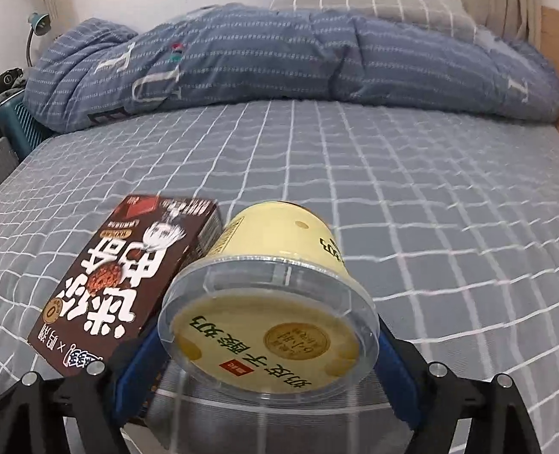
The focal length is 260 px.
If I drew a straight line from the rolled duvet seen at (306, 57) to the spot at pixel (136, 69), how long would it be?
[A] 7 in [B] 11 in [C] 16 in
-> C
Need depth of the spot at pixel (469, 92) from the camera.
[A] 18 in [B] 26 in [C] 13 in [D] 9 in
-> A
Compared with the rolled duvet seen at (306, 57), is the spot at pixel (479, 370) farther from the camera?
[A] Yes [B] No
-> B
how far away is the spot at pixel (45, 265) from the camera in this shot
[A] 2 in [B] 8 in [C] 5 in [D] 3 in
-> B
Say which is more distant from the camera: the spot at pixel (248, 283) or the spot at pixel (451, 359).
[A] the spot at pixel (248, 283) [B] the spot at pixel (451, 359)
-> B
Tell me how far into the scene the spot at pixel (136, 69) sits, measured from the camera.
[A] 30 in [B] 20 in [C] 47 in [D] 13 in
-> B
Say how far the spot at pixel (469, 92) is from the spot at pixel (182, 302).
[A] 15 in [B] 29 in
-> B
